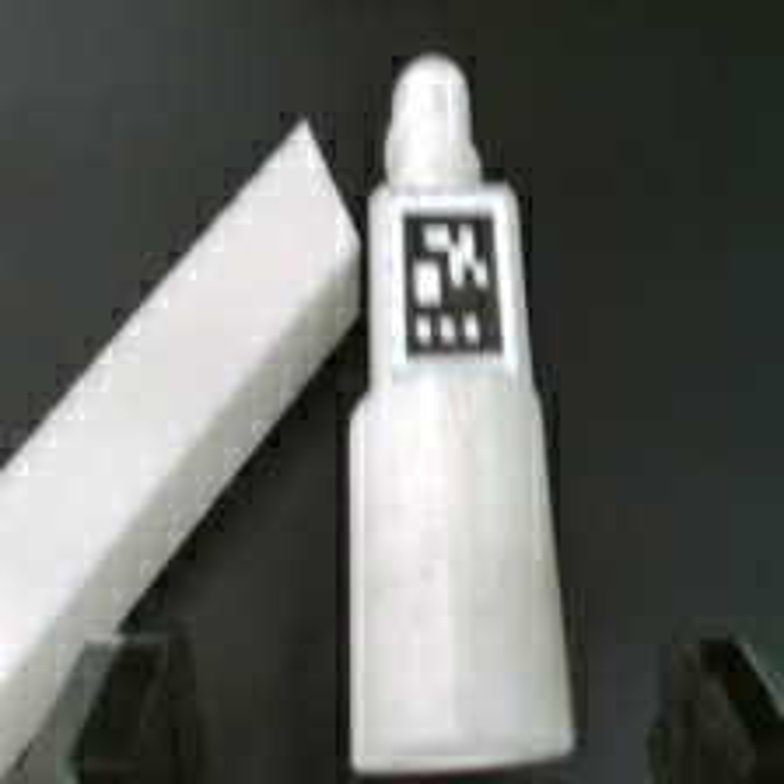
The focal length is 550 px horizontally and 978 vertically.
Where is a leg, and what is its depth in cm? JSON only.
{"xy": [456, 456], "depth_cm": 10.3}
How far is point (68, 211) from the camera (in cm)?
14.7
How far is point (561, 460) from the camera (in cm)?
14.7
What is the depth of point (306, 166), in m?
0.120
